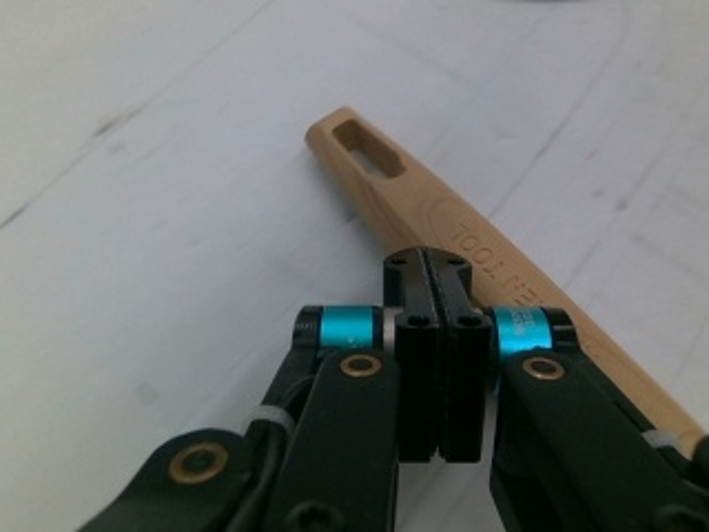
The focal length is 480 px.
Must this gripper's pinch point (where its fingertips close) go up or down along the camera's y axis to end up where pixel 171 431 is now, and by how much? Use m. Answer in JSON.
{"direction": "down", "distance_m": 0.029}

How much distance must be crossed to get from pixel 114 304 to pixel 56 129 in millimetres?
60

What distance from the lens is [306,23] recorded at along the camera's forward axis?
0.153m

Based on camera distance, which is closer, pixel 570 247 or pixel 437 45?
pixel 570 247

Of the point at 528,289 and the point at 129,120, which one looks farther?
the point at 129,120

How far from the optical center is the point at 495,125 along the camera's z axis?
13.4 centimetres

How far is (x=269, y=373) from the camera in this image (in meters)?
0.112

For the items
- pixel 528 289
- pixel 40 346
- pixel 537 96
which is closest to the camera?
pixel 528 289

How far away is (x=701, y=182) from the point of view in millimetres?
124

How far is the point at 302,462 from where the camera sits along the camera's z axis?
0.051 m

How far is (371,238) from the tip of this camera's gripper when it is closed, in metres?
0.021

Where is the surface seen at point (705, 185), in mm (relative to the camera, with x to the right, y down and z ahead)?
(94, -22, 123)

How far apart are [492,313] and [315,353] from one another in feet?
0.096

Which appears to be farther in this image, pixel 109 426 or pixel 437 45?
pixel 437 45

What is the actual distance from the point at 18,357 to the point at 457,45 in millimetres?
146

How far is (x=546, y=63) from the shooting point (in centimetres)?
14.2

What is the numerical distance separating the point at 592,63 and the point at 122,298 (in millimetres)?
148

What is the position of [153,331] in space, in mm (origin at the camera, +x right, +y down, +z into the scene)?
(-48, 16, 117)

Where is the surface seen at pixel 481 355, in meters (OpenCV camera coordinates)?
(0.019, 0.013, 0.070)

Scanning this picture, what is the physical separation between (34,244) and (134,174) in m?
0.031

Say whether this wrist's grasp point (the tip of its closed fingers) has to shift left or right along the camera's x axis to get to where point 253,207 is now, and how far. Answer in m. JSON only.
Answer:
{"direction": "left", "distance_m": 0.041}

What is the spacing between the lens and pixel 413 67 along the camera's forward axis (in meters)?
0.144

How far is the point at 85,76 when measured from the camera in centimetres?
15.0

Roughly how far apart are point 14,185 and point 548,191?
146mm

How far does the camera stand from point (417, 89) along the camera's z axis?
141 millimetres

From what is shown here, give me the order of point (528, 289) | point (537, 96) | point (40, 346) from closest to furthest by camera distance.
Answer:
point (528, 289) → point (40, 346) → point (537, 96)

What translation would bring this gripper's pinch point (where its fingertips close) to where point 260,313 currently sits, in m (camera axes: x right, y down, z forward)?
(-0.038, 0.004, 0.004)
